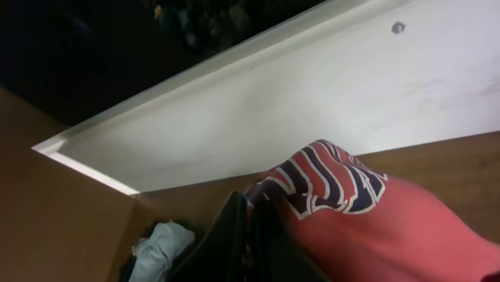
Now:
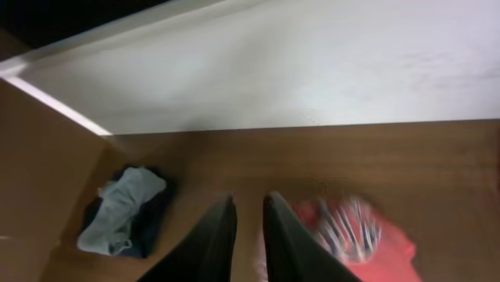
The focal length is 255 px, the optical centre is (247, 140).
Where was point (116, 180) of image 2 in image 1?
[148, 237]
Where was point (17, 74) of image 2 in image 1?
[57, 150]
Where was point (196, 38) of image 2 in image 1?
[210, 99]
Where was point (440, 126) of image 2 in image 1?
[454, 144]
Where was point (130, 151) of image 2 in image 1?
[157, 207]
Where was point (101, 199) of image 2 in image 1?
[134, 257]
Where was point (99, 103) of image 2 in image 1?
[128, 166]
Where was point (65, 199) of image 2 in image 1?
[100, 262]
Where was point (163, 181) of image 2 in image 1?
[192, 233]
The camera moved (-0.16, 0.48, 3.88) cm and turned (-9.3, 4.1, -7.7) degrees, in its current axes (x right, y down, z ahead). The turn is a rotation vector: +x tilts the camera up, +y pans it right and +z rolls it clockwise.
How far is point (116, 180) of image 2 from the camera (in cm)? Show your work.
Same point in image 1: (148, 237)
Lens distortion: small
With the camera's turn undone = (148, 237) rotated by (9.3, -4.1, 7.7) degrees = (122, 179)
Disparity in x = 122 - 116 = 6 px, too small to triangulate
Estimated depth ≈ 74.8 cm
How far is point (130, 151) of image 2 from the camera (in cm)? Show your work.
Same point in image 1: (157, 207)
Lens distortion: small
With the camera's turn undone = (157, 207) rotated by (9.3, -4.1, 7.7) degrees = (133, 152)
Disparity in x = 133 - 130 = 3 px, too small to triangulate
Estimated depth ≈ 94.3 cm
